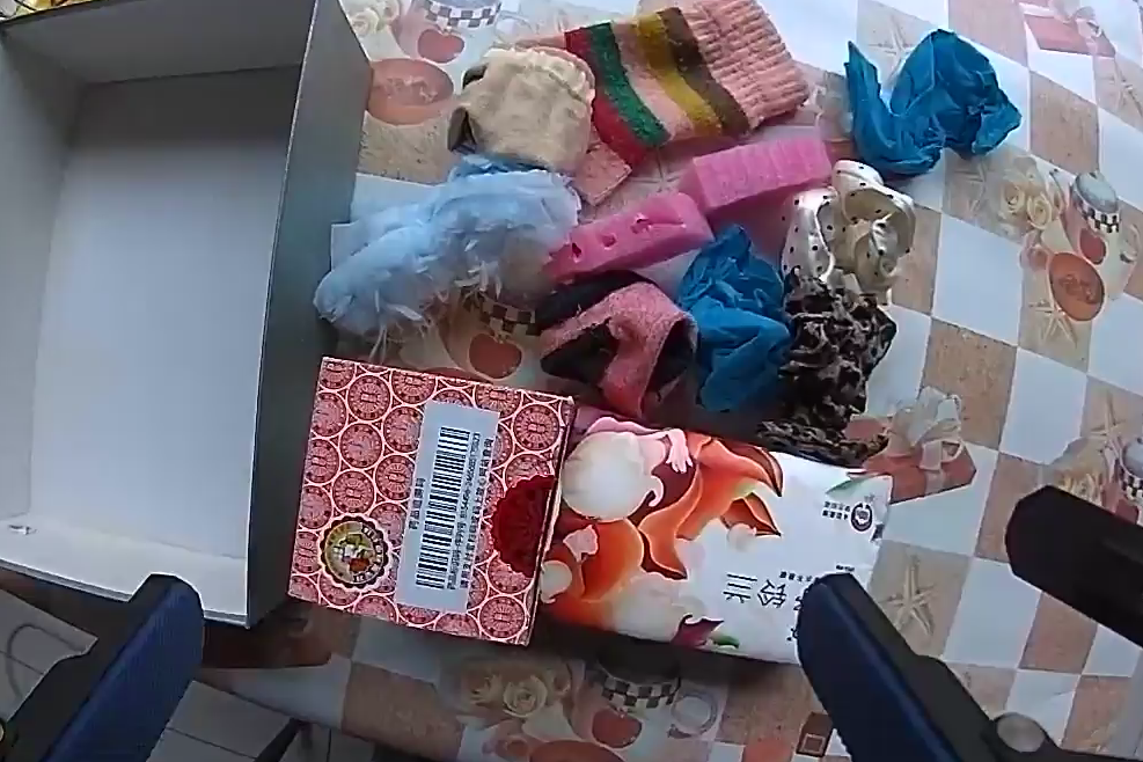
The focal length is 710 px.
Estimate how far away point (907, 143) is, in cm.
31.7
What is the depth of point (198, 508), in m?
0.36
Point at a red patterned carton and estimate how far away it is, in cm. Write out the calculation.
Position in the image: (425, 505)
Edges: (405, 625), (449, 376)
Size in the image = sqrt((449 - 405)^2 + (625 - 376)^2) = 253 px
Real size ≈ 7.6 cm
Depth = focal length * real size / size in the image = 710 * 7.6 / 253 = 21.3 cm
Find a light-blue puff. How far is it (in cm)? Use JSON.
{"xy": [448, 250], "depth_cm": 31.0}
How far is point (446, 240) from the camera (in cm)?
30.9
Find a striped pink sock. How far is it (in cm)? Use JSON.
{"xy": [680, 77], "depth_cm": 34.1}
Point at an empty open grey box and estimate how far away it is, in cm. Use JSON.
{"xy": [112, 285], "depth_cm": 36.8}
